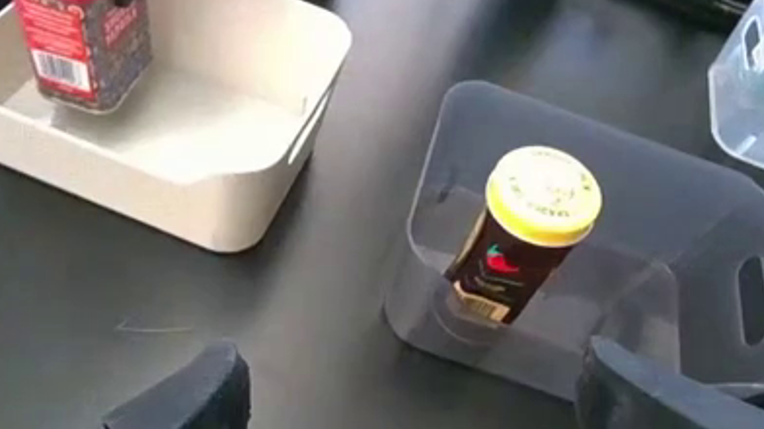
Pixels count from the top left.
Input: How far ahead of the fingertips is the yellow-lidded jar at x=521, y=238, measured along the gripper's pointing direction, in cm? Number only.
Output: 17
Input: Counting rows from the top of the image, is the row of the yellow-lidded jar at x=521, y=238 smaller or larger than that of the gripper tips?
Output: Smaller
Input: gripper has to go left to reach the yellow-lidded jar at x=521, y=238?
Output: No
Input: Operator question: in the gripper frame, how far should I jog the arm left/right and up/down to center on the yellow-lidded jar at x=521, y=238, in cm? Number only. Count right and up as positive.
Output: (6, -3)
